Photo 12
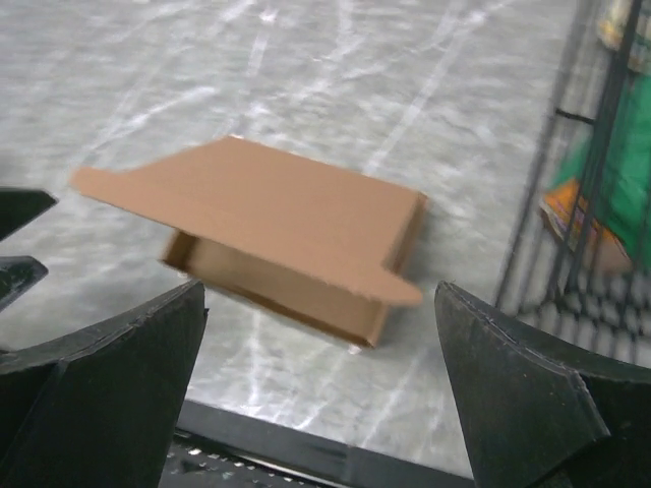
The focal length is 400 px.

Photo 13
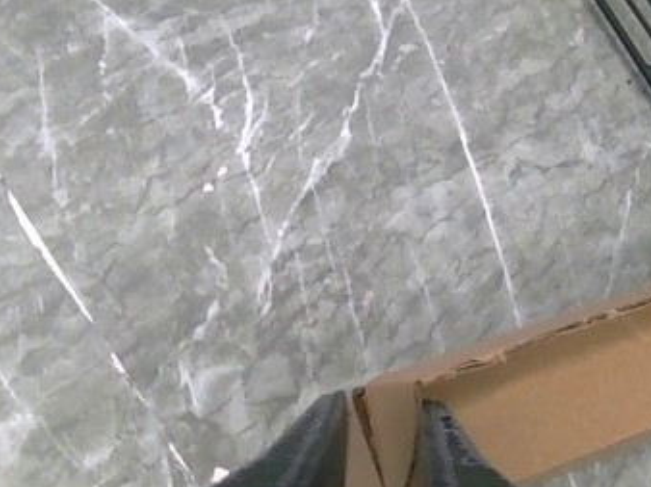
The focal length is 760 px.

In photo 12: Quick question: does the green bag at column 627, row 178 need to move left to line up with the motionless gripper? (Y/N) Y
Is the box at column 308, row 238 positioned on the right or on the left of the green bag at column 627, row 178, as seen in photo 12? left
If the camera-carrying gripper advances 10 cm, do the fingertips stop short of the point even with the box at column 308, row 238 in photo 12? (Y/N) N
